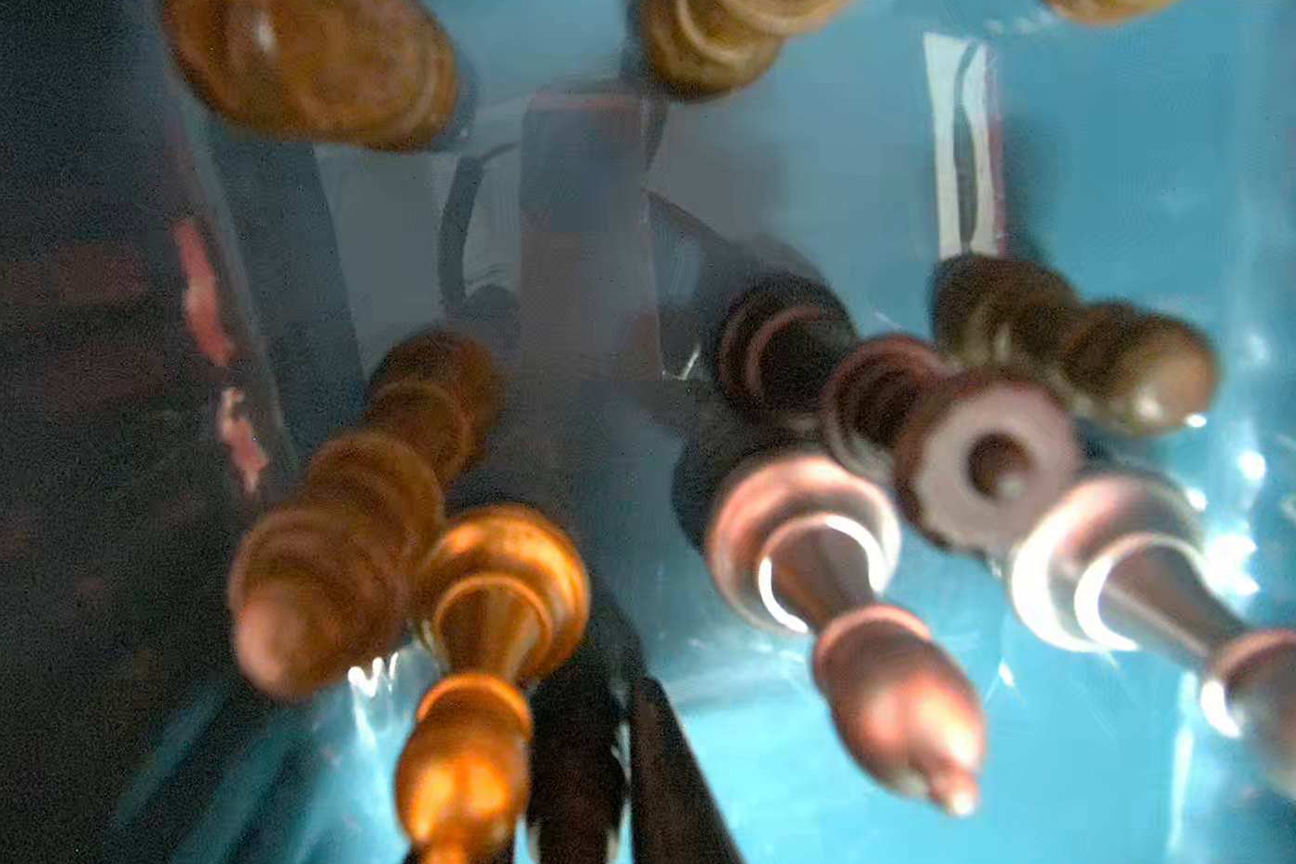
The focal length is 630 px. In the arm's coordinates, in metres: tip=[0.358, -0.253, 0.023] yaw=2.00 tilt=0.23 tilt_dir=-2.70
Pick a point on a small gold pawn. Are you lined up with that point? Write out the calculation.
Small gold pawn: at (504, 577)
Where the gripper would land: (559, 711)
Error right in the picture ~ -0.006 m
Error up in the picture ~ 0.029 m
Picture right, in the arm's axes = (cos(yaw), sin(yaw)) = (cos(2.00), sin(2.00)) = (-0.416, 0.909)
Picture up, in the arm's axes = (-sin(yaw), cos(yaw)) = (-0.909, -0.416)
Move = error right * picture right + error up * picture up = -0.006 * (-0.416, 0.909) + 0.029 * (-0.909, -0.416) = (-0.024, -0.018) m
Goal = tip + move = (0.358, -0.253) + (-0.024, -0.018) = (0.334, -0.271) m
Length of the move = sqrt((-0.024)**2 + (-0.018)**2) = 0.030 m
Lined up (within 0.02 m)? 0.030 >= 0.02, so no
